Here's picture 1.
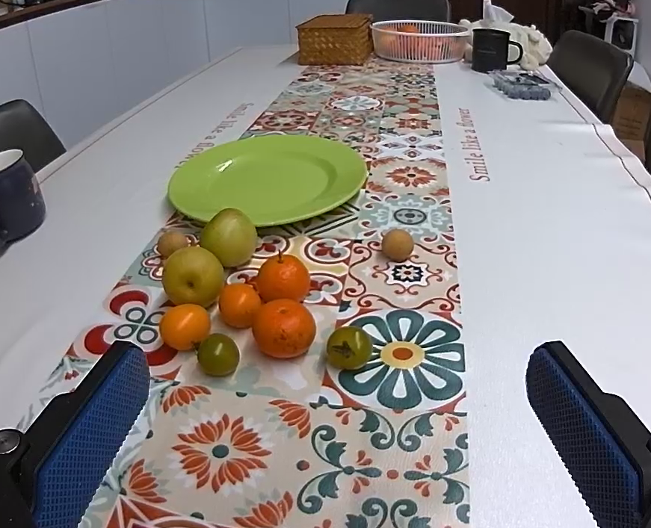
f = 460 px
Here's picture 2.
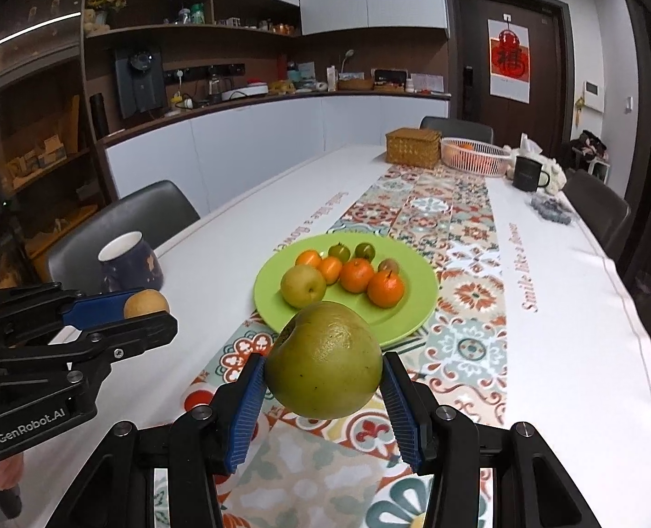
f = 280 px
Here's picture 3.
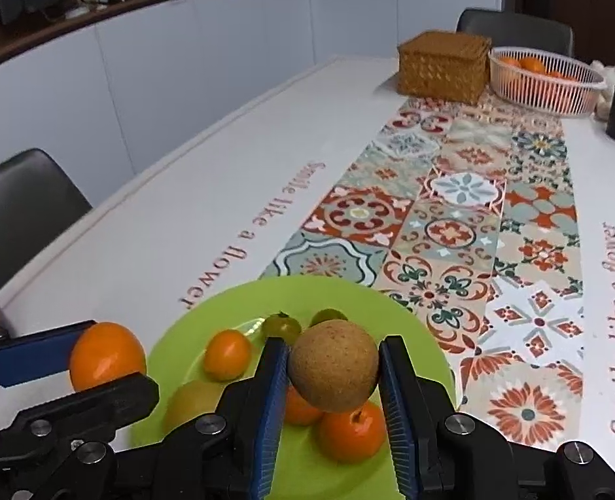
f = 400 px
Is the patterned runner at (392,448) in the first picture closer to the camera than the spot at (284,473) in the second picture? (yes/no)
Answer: No
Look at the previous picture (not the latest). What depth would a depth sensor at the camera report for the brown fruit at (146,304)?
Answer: About 127 mm
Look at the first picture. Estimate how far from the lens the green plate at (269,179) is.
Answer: About 520 mm
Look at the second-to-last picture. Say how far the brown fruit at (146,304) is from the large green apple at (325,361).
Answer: About 102 mm
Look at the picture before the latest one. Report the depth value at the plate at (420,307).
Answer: About 291 mm
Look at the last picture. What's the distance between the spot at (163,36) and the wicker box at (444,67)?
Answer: About 862 mm
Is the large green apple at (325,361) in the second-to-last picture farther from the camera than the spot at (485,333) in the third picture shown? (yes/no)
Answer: No
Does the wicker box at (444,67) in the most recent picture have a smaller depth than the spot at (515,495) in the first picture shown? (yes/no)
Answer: No
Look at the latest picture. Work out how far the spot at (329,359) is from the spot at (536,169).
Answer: About 497 mm
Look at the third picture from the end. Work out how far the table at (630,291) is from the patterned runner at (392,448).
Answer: About 253 mm
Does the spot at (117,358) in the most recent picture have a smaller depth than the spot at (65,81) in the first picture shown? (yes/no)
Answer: Yes
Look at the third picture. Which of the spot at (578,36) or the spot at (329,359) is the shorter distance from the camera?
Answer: The spot at (329,359)
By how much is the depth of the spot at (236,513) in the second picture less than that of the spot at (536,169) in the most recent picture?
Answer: 336 mm
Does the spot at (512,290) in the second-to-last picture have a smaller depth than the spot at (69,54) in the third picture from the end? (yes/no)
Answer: Yes
